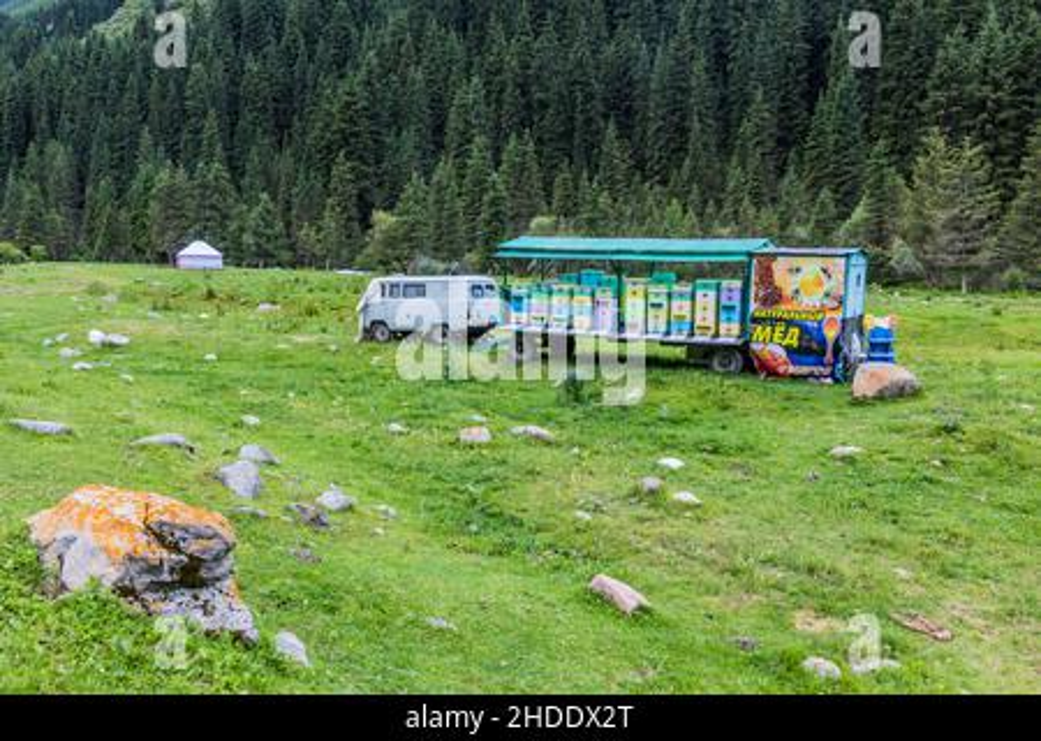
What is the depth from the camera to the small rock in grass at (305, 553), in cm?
1089.1
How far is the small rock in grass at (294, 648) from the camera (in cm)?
819.5
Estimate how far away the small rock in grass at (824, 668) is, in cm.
922.7
